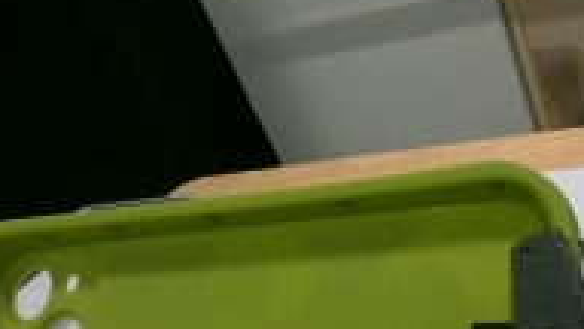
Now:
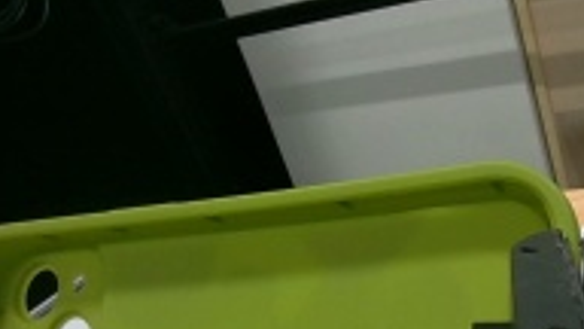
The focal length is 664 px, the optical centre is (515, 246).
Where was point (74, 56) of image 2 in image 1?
[28, 18]
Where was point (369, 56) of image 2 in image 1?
[337, 1]
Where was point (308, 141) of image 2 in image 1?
[283, 94]
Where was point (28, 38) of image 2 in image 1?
out of view
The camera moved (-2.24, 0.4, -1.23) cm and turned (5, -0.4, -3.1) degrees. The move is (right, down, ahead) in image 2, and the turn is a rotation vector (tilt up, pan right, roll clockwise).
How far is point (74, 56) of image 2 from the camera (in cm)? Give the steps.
In image 1: (28, 18)
Lens distortion: too large to triangulate
Estimated depth ≈ 136.2 cm
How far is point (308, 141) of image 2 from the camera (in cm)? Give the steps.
In image 1: (283, 94)
Lens distortion: small
Without the rotation = (283, 94) rotated by (-5, 0.4, 3.1) degrees = (299, 142)
Shift in x = 299 − 308 = -9 px, too small to triangulate
Estimated depth ≈ 176.7 cm
